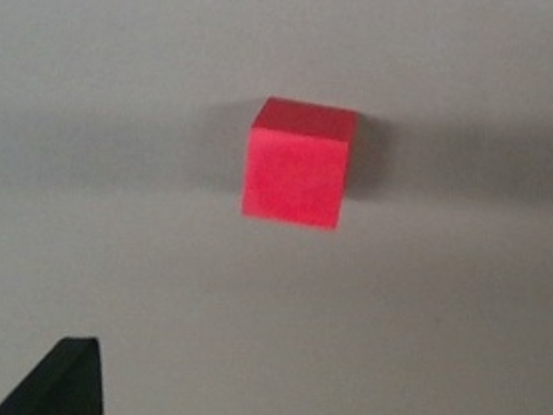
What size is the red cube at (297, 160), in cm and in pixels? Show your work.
True span ≈ 4.1 cm
Opposite edges: (287, 220), (307, 104)
Apparent span = √((307 − 287)² + (220 − 104)²) = 118 px
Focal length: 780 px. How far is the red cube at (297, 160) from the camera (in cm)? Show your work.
Depth = focal length × true span ÷ apparent span = 780 × 4.1 ÷ 118 = 27.1 cm
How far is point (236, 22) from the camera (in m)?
0.269
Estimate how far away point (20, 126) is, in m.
0.287
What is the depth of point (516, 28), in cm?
26.4
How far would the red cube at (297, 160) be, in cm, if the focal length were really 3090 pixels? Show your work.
Depth = focal length × true span ÷ apparent span = 3090 × 4.1 ÷ 118 = 107.4 cm
